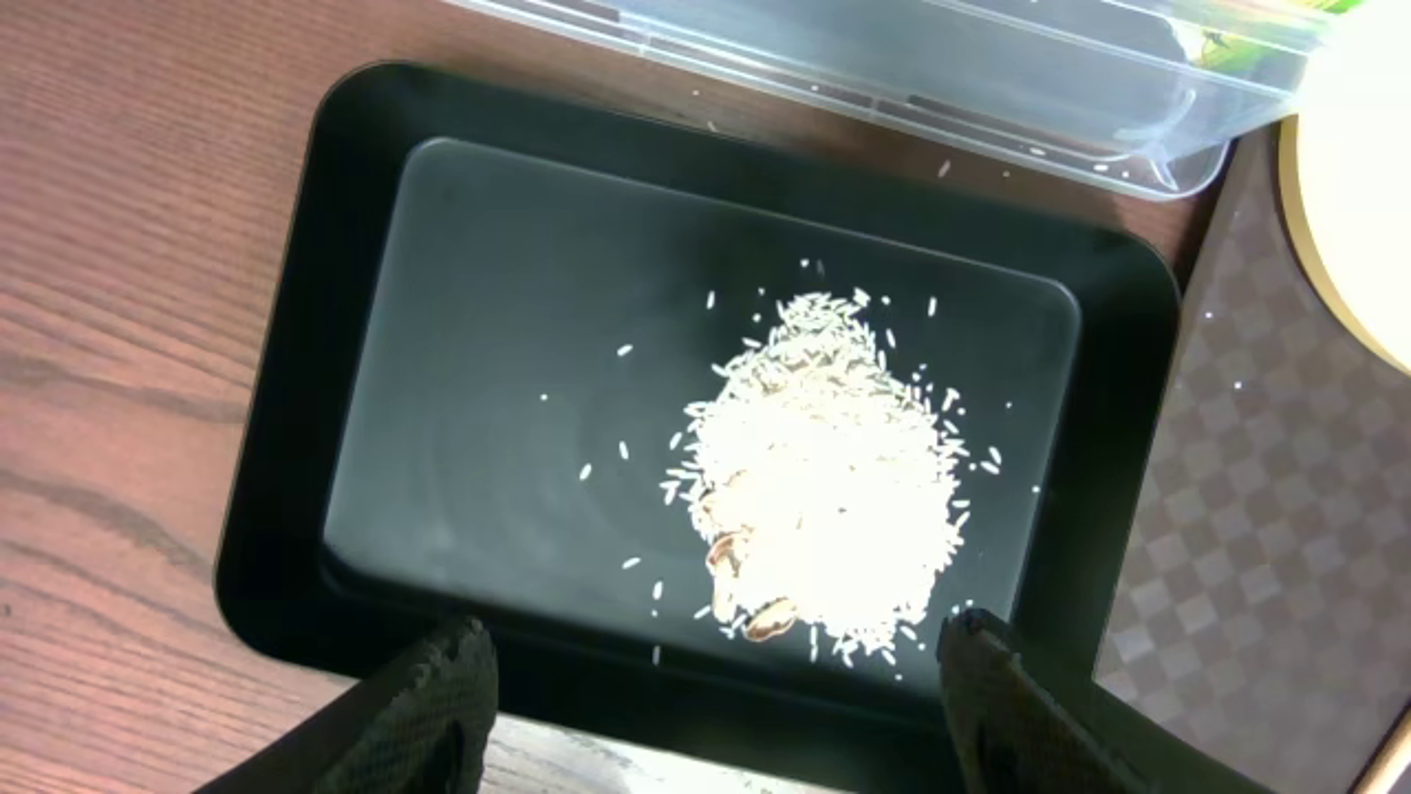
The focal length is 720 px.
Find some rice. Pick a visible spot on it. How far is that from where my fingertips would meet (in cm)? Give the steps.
Where the fingertips would meet: pixel (703, 652), depth: about 9.5 cm
Rice: pixel (821, 464), depth: about 25.3 cm
Forward = object depth - fingertip depth = 25.3 - 9.5 = 15.8 cm
Right of the fingertips: about 4.0 cm
Down from the fingertips: about -1.1 cm
Straight-line distance = sqrt(forward^2 + right^2 + down^2) = sqrt(15.8^2 + 4.0^2 + (-1.1)^2) = 16.3 cm
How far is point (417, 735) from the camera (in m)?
0.079
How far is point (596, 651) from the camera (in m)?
0.255
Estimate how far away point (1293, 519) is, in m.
0.256
